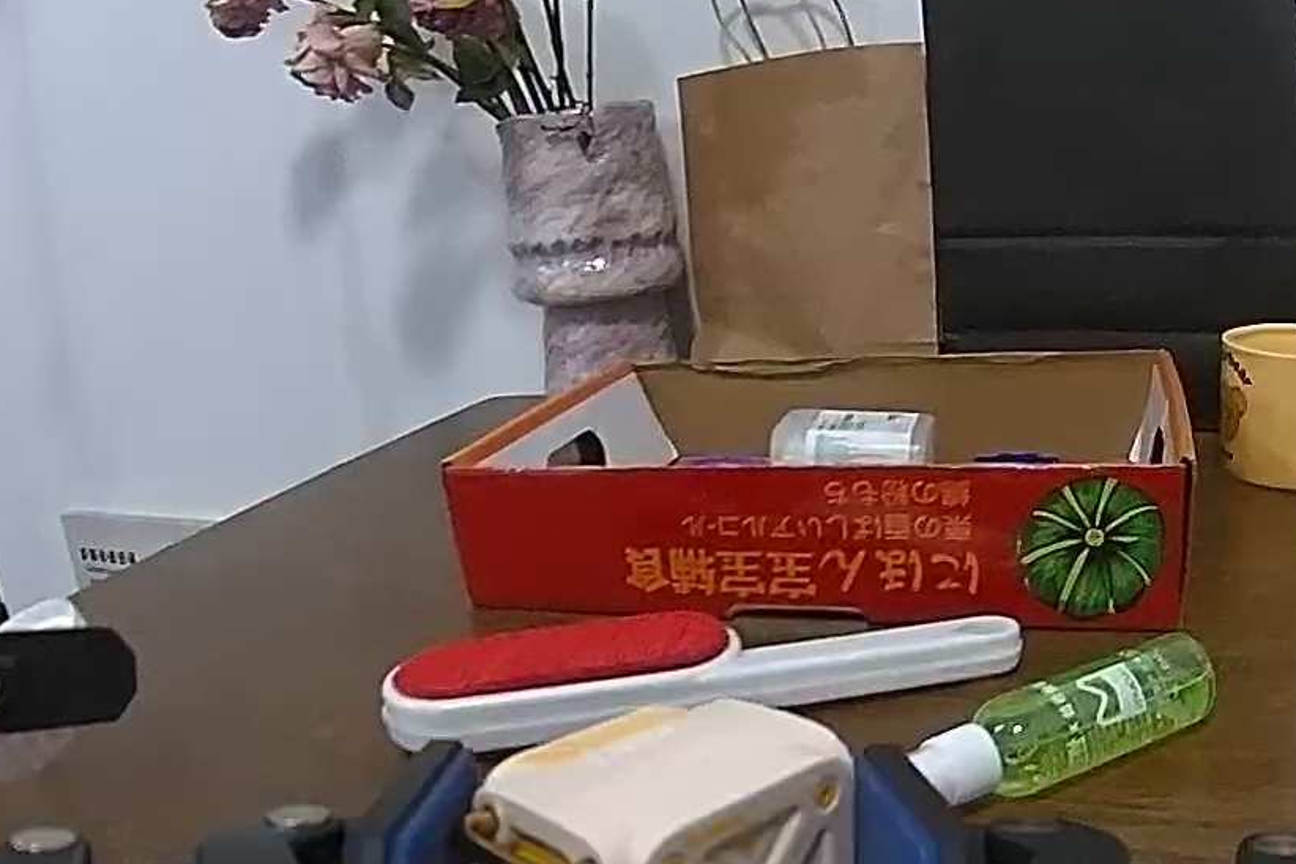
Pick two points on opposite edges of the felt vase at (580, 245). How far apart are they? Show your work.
Physical span ≈ 12.8 cm
Endpoints: (513, 256), (678, 231)
Apparent span = √((678 − 513)² + (256 − 231)²) = 167 px
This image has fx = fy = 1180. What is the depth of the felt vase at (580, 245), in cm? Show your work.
Depth = focal length × physical span / apparent span = 1180 × 12.8 / 167 = 90.4 cm
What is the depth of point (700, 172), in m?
0.893
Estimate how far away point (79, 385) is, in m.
1.372
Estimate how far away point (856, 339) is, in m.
0.828
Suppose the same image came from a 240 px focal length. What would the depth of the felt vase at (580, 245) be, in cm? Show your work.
Depth = focal length × physical span / apparent span = 240 × 12.8 / 167 = 18.4 cm
